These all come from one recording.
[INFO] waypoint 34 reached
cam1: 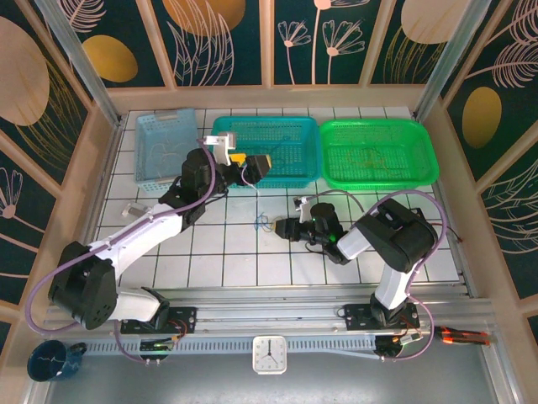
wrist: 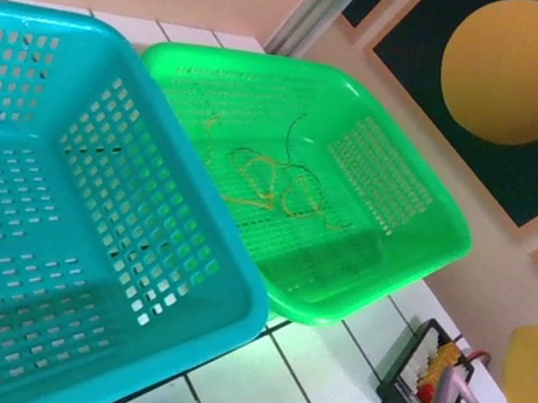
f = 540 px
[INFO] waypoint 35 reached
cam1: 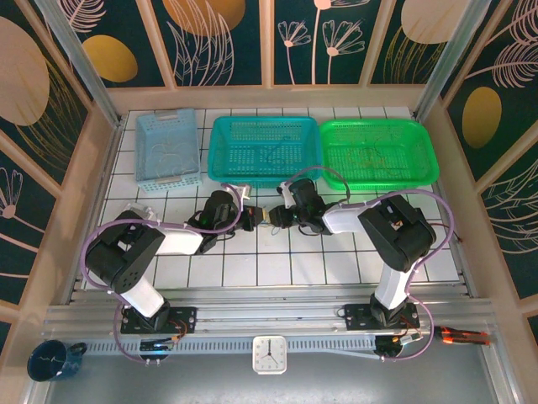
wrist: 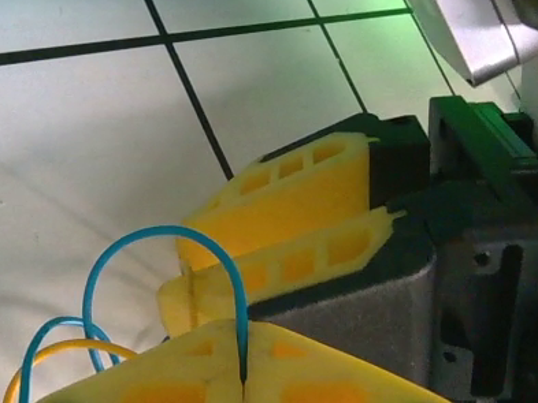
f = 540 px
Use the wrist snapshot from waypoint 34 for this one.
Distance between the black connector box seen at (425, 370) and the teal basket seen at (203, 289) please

About 30.2 centimeters apart.

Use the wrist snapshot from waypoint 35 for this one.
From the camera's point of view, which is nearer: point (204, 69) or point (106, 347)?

Point (106, 347) is nearer the lens.

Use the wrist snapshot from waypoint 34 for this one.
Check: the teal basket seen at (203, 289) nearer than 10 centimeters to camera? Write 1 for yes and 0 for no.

0

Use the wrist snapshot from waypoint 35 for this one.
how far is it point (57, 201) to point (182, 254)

Looks like 4.0 centimeters.

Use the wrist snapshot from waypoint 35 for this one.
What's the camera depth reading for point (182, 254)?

Its depth is about 16.3 centimeters.

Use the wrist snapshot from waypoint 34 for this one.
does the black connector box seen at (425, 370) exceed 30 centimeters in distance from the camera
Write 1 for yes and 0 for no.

1

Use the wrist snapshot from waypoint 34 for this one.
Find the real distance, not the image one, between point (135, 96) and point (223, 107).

It's about 16.9 centimeters.

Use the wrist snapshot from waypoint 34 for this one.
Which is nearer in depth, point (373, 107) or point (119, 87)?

Closer: point (119, 87)

